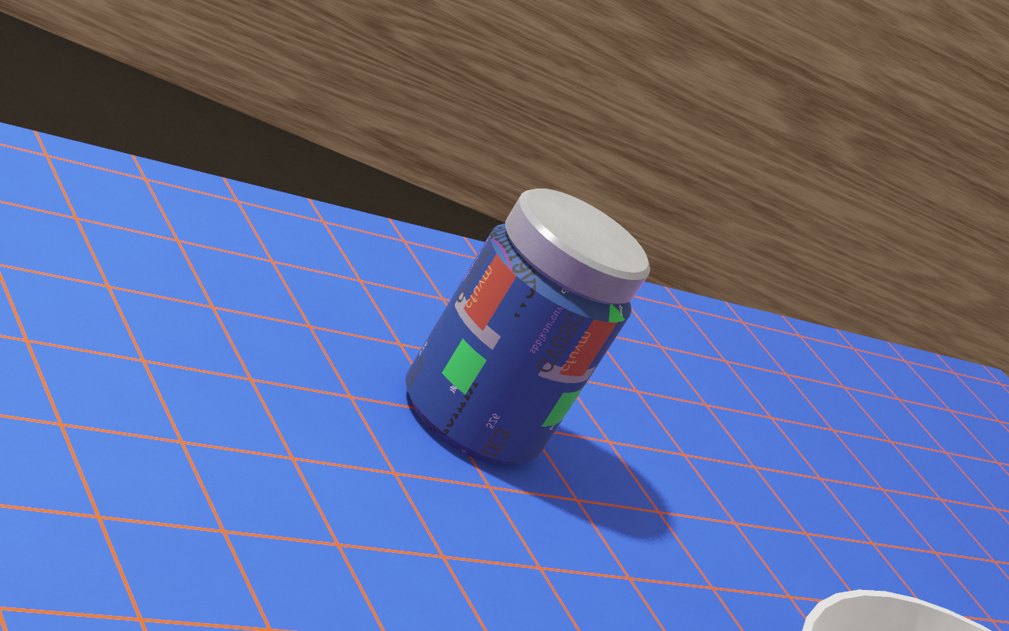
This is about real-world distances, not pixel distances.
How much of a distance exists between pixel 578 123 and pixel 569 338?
9.291ft

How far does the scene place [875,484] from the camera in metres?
0.923

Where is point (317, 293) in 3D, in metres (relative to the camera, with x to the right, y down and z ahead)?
(-0.077, -0.009, 0.789)

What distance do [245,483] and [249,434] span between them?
0.100 feet

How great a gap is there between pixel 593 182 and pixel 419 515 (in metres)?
2.927

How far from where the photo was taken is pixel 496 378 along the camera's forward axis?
0.720 m

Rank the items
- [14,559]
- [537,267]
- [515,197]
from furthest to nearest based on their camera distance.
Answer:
[515,197] → [537,267] → [14,559]

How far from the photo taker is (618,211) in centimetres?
363.1

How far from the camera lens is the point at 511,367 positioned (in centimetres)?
71.7

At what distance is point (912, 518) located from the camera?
2.992ft

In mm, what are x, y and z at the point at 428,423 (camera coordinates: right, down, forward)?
(-29, 41, 739)

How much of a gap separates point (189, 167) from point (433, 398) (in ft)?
7.982

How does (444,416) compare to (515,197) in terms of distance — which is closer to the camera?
(444,416)

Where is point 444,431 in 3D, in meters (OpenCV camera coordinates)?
(-0.023, 0.044, 0.732)

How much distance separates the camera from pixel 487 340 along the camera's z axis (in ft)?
2.353

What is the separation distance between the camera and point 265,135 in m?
3.367

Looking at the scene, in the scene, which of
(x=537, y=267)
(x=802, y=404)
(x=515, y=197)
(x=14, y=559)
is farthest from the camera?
(x=515, y=197)

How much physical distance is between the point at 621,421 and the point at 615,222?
0.121 meters

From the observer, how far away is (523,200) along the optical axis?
0.719 m

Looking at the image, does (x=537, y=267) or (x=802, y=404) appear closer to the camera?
(x=537, y=267)

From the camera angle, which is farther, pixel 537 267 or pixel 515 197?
pixel 515 197

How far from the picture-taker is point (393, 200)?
341.8cm

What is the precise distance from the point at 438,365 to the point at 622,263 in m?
0.080
